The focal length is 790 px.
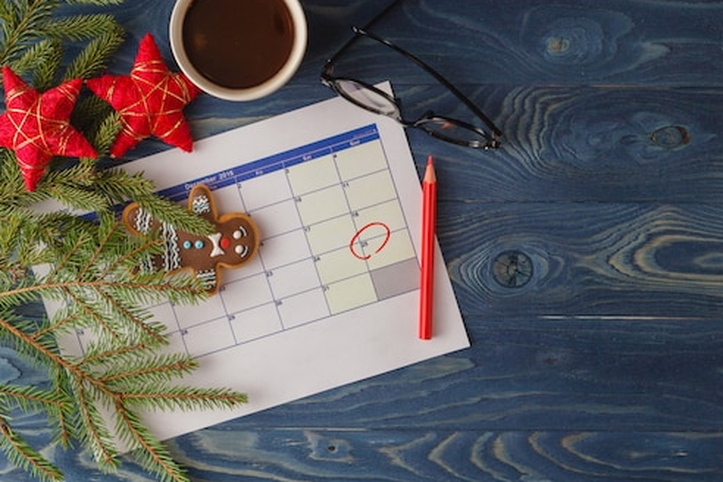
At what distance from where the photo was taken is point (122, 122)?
766 mm

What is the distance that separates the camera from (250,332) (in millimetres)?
836

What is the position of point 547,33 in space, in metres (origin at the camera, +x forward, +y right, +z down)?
(0.82, 0.19, -0.22)

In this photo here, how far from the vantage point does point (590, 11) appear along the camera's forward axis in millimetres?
823

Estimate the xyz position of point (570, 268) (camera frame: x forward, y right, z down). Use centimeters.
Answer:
(84, 22, 3)

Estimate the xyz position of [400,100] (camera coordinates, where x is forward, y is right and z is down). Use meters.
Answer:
(0.82, 0.04, -0.15)

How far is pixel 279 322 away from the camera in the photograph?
32.9 inches

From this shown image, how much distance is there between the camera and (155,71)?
763mm

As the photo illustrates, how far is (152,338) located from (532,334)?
0.39 meters

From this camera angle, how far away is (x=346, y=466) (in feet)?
2.80

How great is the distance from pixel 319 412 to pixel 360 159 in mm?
273

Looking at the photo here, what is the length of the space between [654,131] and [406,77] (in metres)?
0.27

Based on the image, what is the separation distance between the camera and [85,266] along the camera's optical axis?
0.73 meters

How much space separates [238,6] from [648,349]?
553mm

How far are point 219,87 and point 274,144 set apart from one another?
0.09 metres

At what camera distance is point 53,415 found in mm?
792

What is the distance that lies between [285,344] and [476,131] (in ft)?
0.98

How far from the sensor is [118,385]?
31.1 inches
